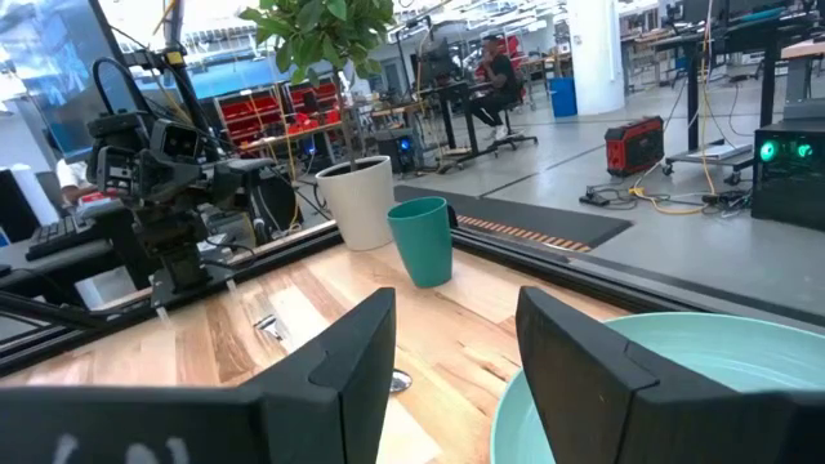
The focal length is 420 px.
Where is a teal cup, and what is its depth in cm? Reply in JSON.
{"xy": [419, 221], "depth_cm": 50.4}
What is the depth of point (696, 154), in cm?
299.7
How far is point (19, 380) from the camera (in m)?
0.55
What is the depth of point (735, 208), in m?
2.42
